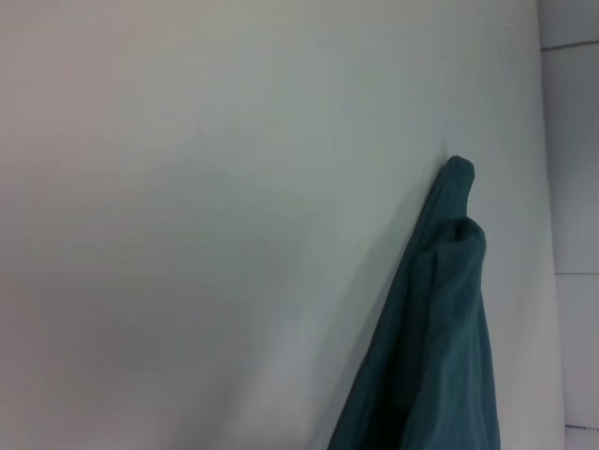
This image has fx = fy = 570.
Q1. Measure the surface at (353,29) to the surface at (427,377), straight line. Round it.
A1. About 14 cm.

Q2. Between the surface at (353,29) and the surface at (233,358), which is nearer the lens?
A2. The surface at (233,358).

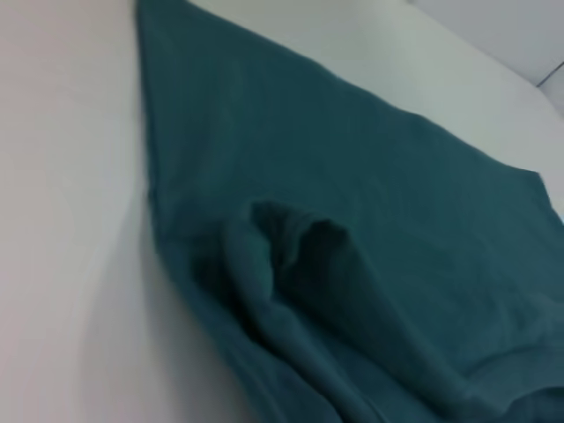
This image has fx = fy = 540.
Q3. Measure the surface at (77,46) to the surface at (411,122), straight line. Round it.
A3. About 36 cm.

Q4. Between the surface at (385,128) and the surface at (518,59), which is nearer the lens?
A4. The surface at (385,128).

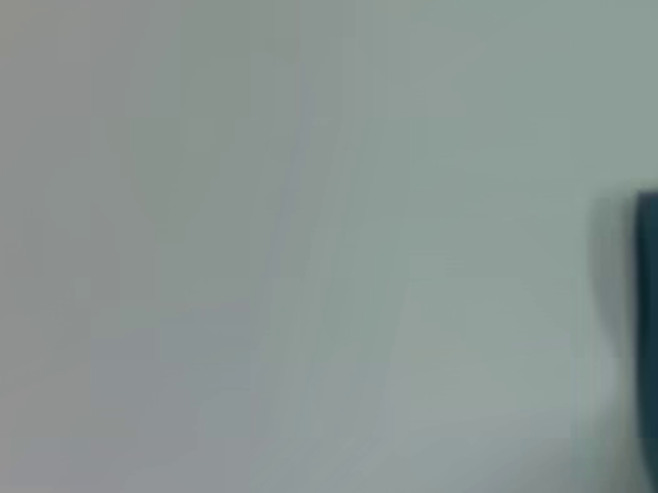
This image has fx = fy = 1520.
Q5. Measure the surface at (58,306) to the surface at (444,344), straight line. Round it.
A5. About 6 cm.

